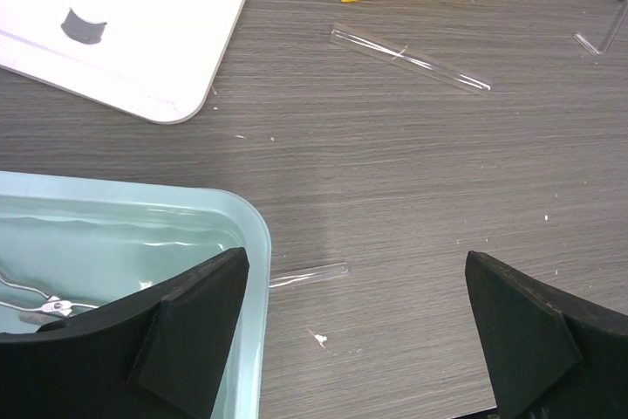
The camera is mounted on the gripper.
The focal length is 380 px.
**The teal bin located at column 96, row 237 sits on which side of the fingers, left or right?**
Left, I think.

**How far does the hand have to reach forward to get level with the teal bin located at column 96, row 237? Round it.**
Approx. 9 cm.

